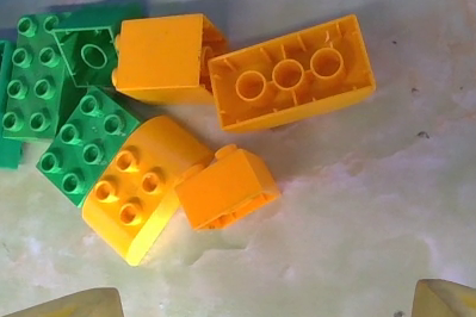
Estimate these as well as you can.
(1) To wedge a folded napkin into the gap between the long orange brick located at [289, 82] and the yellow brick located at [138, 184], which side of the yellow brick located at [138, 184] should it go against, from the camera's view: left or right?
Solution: right
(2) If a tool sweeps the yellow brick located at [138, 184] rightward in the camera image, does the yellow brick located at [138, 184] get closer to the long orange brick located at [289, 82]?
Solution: yes
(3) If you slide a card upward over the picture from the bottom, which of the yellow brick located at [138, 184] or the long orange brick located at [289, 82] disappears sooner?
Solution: the yellow brick
